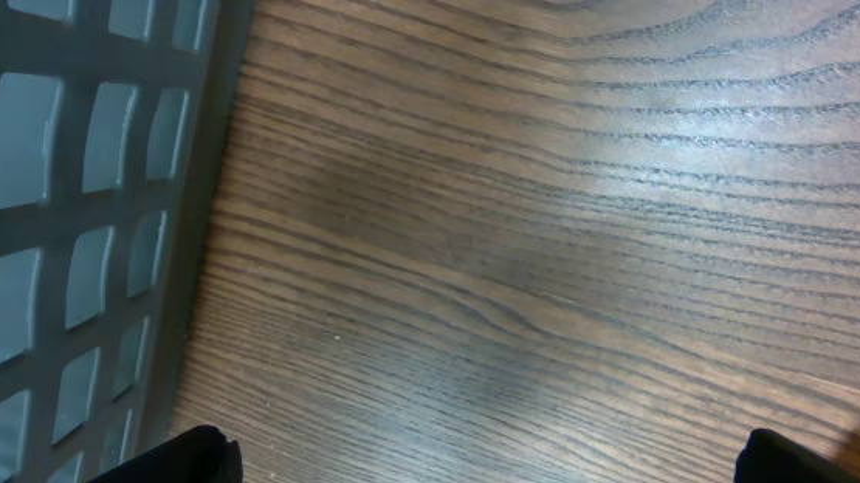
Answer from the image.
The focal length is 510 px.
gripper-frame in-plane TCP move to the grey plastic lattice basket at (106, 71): left 7.7 centimeters / up 6.5 centimeters
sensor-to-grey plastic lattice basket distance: 10.7 centimeters
